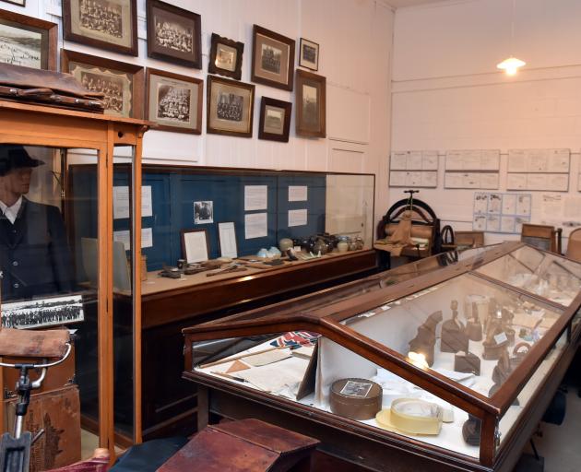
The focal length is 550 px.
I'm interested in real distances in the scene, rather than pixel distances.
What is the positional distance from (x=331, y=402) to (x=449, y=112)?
6.40 m

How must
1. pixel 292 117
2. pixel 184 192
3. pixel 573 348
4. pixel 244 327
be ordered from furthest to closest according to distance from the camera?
pixel 292 117
pixel 184 192
pixel 573 348
pixel 244 327

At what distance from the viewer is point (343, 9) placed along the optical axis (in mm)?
6676

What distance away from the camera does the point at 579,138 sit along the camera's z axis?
6.70 metres

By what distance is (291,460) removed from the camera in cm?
155

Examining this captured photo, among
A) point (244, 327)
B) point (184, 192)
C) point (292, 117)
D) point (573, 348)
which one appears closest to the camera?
point (244, 327)

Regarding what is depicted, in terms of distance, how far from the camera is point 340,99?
6734 millimetres

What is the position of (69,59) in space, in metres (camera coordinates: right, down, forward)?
(-1.45, -1.16, 3.59)

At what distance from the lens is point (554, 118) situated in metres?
6.84

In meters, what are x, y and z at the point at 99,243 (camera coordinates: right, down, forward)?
(-0.92, 0.04, 2.64)

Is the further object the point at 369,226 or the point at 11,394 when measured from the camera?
the point at 369,226

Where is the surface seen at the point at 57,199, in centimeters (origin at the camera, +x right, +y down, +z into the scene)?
(-112, -18, 265)

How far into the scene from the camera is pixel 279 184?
521 cm

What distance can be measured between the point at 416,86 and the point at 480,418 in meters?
6.85

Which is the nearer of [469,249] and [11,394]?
[11,394]

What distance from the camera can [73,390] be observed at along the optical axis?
2607mm

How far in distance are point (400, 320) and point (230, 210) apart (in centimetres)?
265

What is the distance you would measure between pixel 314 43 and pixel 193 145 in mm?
2274

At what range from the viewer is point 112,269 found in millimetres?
2684

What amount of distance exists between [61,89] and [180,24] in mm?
2326

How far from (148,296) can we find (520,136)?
18.3 ft

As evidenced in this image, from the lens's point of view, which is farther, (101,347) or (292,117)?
(292,117)

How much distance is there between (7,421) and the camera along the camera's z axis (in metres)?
2.35
